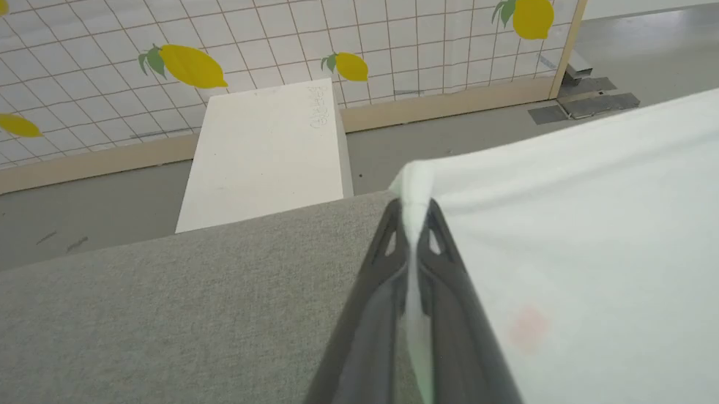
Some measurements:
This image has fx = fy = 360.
**Question:** What distance is the spot at pixel (193, 262) from the camera at? Round it.
**Answer:** 21 cm

**Question:** Give me the range from the camera to the spot at pixel (61, 80). Round it.
**Answer:** 61 cm

**Question:** How far does the camera sit from the spot at pixel (31, 162)? Round it.
**Answer:** 75 cm

**Question:** I need to know: is the spot at pixel (214, 246) nearer the camera than the spot at pixel (653, 45) is? Yes or no?
**Answer:** yes

**Question:** Depth comparison between the spot at pixel (110, 121) and the spot at pixel (77, 279): which is farther?
**Answer:** the spot at pixel (110, 121)

**Question:** What's the distance between the spot at pixel (110, 121) and the spot at pixel (214, 246)? Round it.
**Answer:** 62 cm

